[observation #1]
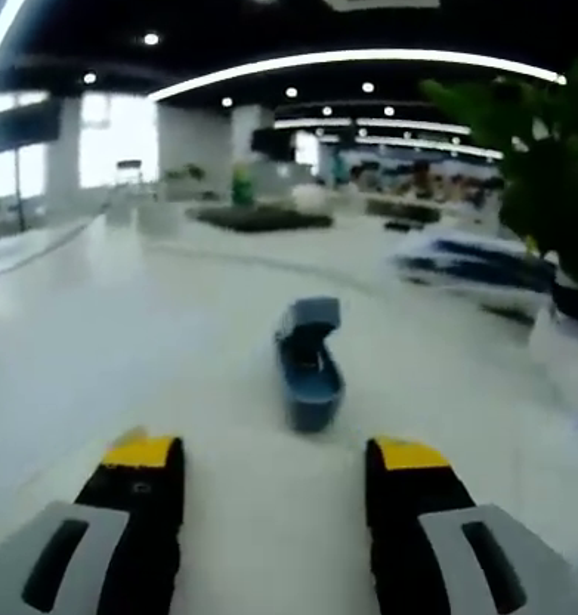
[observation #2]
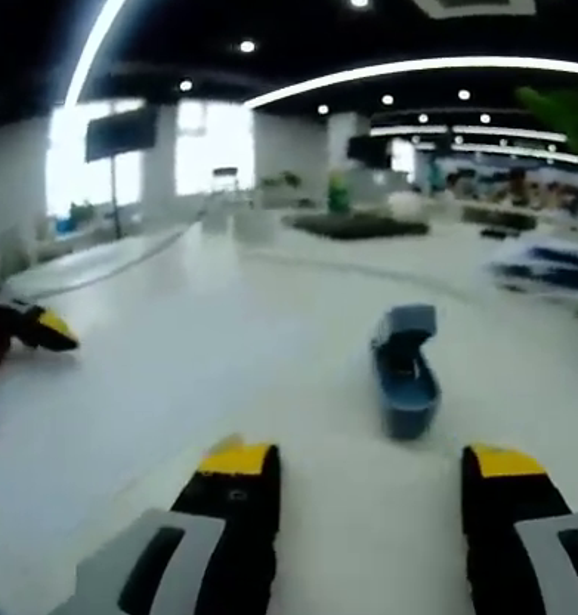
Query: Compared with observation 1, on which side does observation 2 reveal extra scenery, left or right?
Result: Left
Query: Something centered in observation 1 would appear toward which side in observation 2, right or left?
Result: Right
